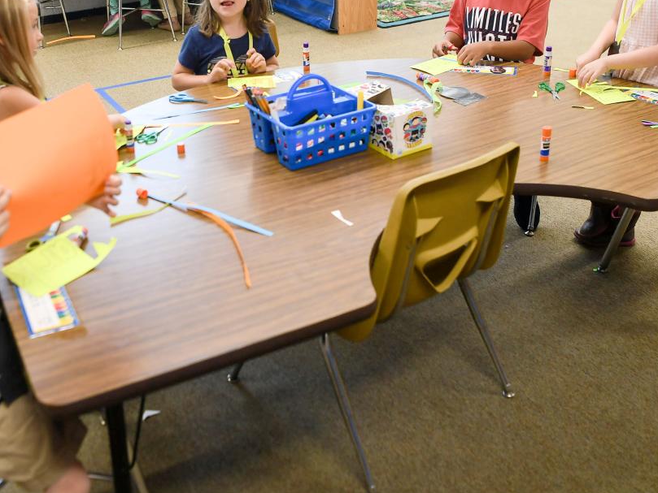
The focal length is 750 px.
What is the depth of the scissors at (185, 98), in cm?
223.0
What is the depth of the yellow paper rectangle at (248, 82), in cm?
231.8
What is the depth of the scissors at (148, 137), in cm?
195.4
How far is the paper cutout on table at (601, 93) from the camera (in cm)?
211.3
